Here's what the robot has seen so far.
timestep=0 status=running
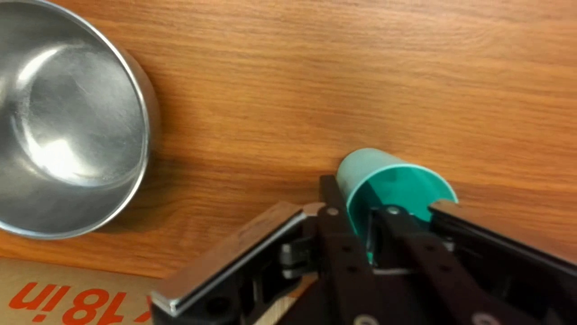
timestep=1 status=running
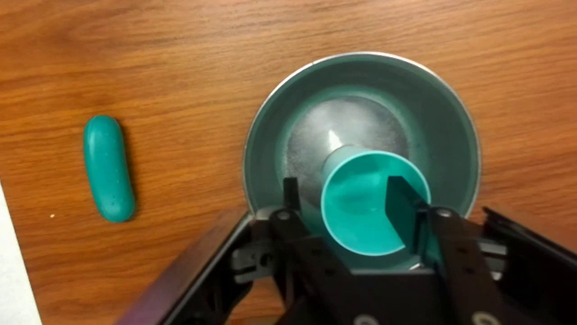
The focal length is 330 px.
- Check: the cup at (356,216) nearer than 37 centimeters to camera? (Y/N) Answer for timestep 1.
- Y
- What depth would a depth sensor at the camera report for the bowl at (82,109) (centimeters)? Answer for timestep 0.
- The depth is 21.5 centimeters.
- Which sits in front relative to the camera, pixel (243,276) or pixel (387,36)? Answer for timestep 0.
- Looks like pixel (243,276).
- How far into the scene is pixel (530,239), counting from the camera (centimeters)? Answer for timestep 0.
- 11.1 centimeters, roughly.
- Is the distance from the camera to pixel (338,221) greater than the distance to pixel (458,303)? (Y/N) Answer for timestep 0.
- Y
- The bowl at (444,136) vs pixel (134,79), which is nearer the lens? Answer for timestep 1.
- the bowl at (444,136)
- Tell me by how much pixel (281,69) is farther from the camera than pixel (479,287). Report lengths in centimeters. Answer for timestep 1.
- The gap is 13.7 centimeters.
